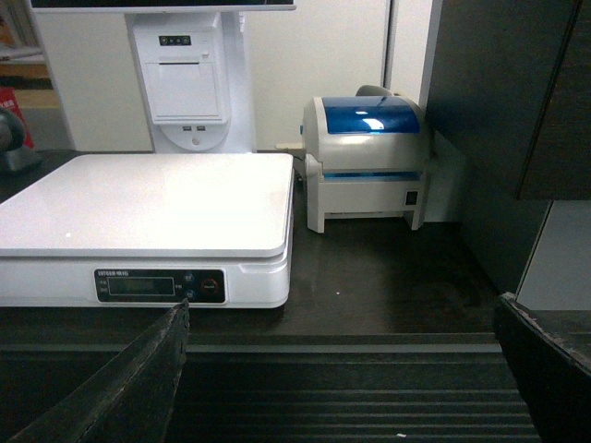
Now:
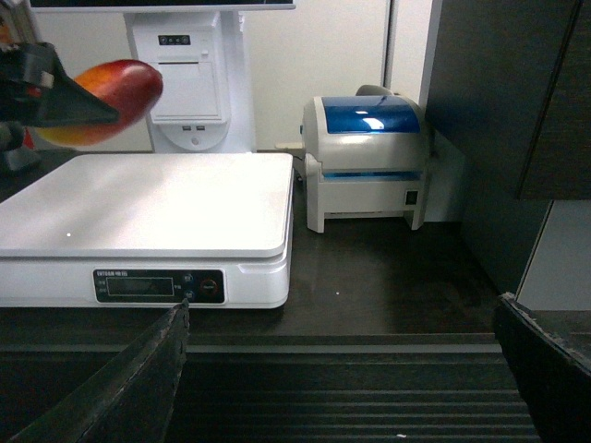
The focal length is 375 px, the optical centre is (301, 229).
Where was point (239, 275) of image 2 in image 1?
[240, 275]
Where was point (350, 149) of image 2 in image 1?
[350, 150]
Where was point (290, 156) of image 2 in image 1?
[290, 156]
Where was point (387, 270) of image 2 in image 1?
[387, 270]
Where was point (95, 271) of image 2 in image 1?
[96, 271]
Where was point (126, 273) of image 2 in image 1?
[127, 273]
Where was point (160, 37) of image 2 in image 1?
[160, 37]
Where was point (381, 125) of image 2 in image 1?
[381, 126]
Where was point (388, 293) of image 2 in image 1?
[388, 293]
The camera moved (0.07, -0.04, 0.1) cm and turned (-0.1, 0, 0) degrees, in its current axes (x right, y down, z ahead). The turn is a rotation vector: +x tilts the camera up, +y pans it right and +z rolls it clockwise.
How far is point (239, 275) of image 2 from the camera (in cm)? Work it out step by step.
In image 1: (240, 275)
Lens distortion: small
Without the rotation = (240, 275) rotated by (0.1, 0, 0) degrees = (240, 274)
Shift in x = 240 − 239 = 1 px, too small to triangulate
Depth ≈ 36.8 cm
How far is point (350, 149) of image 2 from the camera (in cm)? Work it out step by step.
In image 1: (350, 150)
Lens distortion: small
Without the rotation = (350, 150) rotated by (0.1, 0, 0) degrees = (350, 149)
Shift in x = 350 − 350 = 0 px, too small to triangulate
Depth ≈ 49.1 cm
